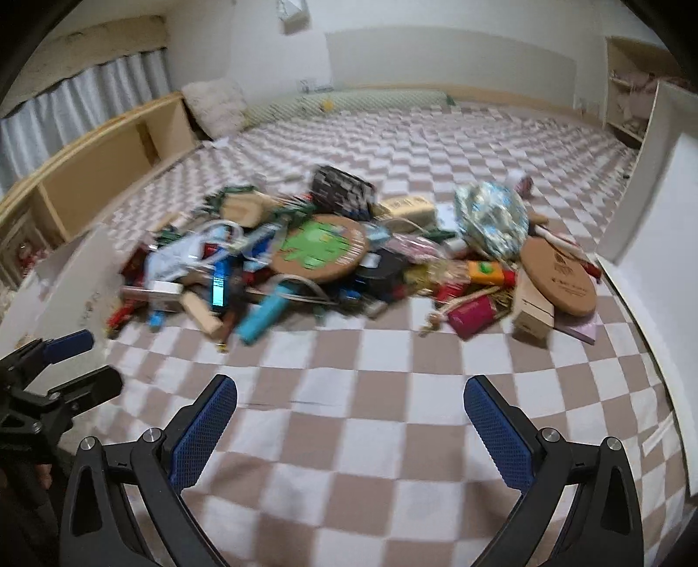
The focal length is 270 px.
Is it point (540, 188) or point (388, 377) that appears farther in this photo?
point (540, 188)

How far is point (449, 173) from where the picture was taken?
0.41 meters

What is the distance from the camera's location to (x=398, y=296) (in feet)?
0.77

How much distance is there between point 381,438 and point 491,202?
237mm

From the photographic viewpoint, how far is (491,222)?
0.23m

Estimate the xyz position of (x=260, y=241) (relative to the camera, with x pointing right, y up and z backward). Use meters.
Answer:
(-0.101, 0.064, -0.280)

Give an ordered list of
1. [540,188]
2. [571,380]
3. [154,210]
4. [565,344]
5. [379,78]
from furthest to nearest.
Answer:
1. [379,78]
2. [154,210]
3. [540,188]
4. [565,344]
5. [571,380]

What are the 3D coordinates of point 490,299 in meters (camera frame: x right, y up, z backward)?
(0.116, 0.001, -0.206)

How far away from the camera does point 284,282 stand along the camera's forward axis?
23.7 centimetres

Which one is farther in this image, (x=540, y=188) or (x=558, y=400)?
(x=540, y=188)

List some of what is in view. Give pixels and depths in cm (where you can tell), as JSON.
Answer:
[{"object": "fluffy cushion", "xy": [216, 107], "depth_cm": 78.5}, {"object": "pleated curtain", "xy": [78, 104]}]

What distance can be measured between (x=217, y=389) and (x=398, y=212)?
0.853 feet

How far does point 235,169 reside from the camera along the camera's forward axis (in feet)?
1.99

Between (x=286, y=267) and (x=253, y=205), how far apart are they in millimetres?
124

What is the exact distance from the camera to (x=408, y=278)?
242mm

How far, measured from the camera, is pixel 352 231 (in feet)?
0.85

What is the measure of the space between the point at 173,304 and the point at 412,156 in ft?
1.61

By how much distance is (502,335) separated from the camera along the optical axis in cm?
19.4
